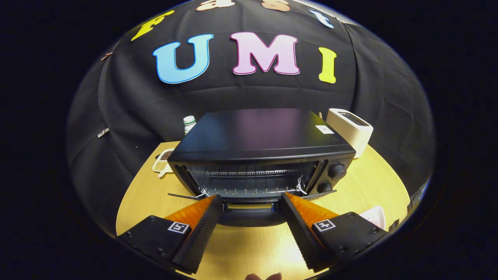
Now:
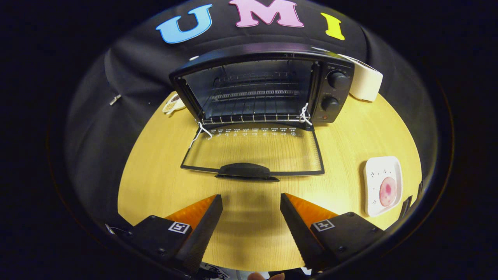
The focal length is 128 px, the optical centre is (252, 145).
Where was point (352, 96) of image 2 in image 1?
hidden
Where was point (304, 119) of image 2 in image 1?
hidden
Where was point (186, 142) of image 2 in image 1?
hidden
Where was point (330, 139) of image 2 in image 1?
hidden
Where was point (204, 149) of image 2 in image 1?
hidden
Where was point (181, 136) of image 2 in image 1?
[177, 207]
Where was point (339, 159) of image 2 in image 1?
hidden
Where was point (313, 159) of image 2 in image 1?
hidden
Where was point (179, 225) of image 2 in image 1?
on the gripper
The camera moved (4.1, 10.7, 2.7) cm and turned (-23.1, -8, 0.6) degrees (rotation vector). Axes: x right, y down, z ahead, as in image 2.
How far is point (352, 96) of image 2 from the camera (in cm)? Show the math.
In image 1: hidden, so can't triangulate
Depth ≈ 34.9 cm
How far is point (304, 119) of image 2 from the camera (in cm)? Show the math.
In image 1: hidden, so can't triangulate
Depth ≈ 22.7 cm
